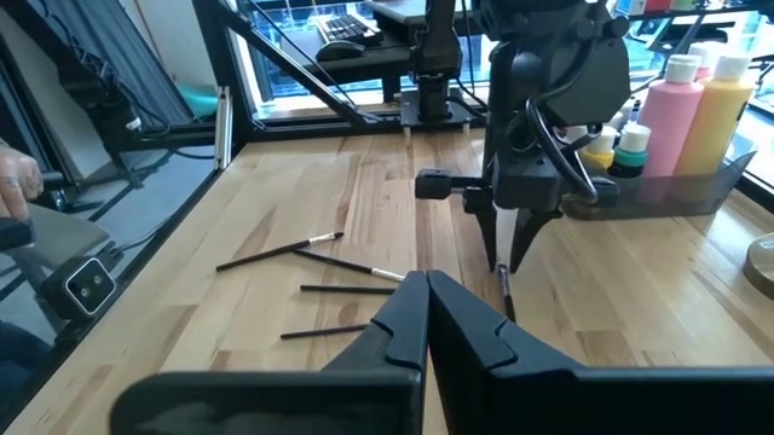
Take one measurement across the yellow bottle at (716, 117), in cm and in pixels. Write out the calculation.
Physical size ≈ 4.4 cm
Endpoints: (697, 109), (735, 125)
Size in the image = √((735 - 697)² + (125 - 109)²) = 41 px
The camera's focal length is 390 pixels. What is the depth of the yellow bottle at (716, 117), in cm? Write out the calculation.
Distance from the camera = focal length · physical size / size in the image = 390 · 4.4 / 41 = 41.9 cm
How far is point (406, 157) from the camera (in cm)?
63.8
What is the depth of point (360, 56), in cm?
99.4
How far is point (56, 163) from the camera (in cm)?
233.3
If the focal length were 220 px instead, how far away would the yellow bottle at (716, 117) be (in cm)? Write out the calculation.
Distance from the camera = focal length · physical size / size in the image = 220 · 4.4 / 41 = 23.6 cm
